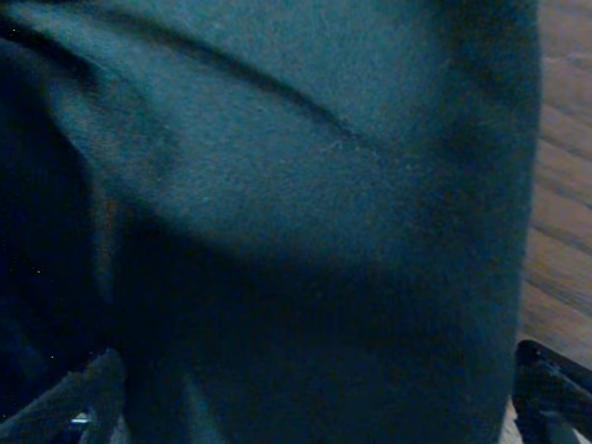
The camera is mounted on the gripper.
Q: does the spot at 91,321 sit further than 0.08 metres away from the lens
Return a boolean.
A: True
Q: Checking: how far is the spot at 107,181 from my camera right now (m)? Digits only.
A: 0.122
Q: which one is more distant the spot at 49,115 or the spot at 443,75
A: spot at 49,115
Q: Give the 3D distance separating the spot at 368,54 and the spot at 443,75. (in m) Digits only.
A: 0.021
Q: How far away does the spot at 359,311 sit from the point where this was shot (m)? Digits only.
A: 0.108
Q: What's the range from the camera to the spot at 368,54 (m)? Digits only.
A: 0.106
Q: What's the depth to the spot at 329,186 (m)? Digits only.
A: 0.109
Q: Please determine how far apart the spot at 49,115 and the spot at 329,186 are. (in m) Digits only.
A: 0.089
